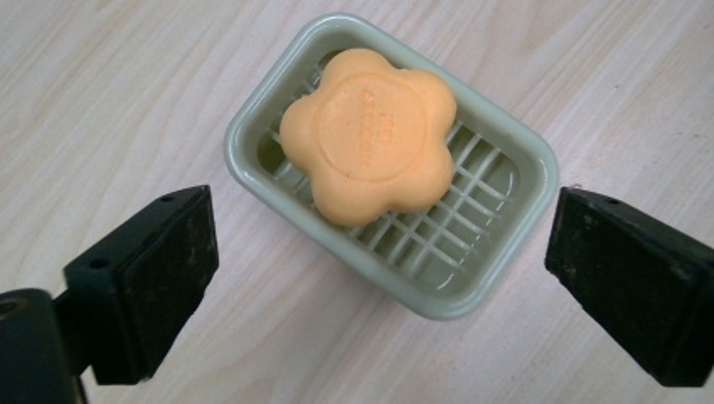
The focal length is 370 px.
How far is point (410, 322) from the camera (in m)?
0.168
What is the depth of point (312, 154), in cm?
12.2
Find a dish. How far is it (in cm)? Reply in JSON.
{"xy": [495, 142], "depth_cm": 15.0}
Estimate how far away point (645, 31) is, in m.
0.176
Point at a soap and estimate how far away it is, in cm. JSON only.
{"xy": [367, 137], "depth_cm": 11.9}
